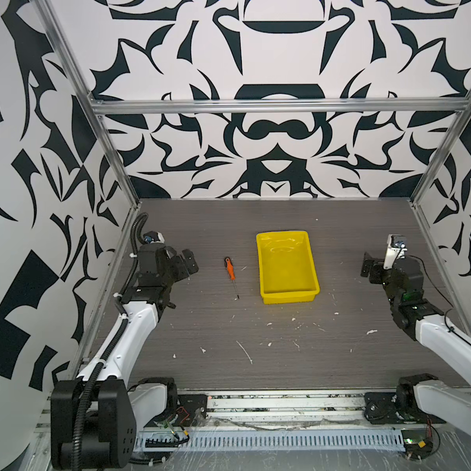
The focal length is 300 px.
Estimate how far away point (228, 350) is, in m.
0.85
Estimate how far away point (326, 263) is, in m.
1.04
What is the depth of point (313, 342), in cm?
86.7
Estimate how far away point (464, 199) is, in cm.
99.9
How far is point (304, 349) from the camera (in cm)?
85.9
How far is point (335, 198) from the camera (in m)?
1.28
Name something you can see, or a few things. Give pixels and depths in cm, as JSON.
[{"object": "yellow plastic bin", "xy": [287, 269], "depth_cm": 102.5}, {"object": "orange handled screwdriver", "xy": [231, 271], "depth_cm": 100.3}]
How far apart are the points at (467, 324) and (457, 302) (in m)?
0.08
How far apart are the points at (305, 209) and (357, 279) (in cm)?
37.4
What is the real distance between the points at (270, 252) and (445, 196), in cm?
67.7
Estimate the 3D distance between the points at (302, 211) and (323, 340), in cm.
54.1
